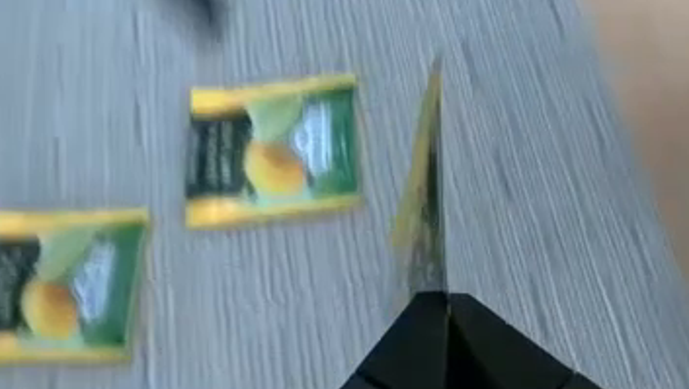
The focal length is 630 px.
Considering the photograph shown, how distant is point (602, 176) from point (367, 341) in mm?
111

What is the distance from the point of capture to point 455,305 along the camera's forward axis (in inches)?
3.82

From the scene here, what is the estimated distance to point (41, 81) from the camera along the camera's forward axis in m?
0.325

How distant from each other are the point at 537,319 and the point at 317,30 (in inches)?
6.50

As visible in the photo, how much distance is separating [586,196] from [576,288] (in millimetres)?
37

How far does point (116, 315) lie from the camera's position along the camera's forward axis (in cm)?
26.4

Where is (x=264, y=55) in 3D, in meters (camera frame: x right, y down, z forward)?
(-0.037, -0.065, 0.300)

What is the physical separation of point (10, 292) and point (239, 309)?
0.346ft

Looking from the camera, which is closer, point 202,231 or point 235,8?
point 202,231

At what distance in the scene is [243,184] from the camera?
0.274 m

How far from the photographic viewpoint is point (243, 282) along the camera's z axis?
0.257 meters

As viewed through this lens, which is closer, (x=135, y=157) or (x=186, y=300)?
(x=186, y=300)

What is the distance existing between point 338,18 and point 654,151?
153 millimetres

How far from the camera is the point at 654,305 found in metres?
0.217

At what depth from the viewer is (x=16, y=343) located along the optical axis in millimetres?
270

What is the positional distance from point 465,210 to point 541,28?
3.59 inches

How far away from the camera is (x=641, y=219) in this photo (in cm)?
23.0

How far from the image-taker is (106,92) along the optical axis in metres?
0.313

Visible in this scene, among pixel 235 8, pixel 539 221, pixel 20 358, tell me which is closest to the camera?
pixel 539 221

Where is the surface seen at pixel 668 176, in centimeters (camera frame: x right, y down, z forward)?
(12.5, -0.7, 23.4)

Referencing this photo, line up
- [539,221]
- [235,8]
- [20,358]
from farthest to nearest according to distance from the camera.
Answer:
[235,8] > [20,358] > [539,221]

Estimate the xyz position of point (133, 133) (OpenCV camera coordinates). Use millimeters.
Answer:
(-97, -28, 299)
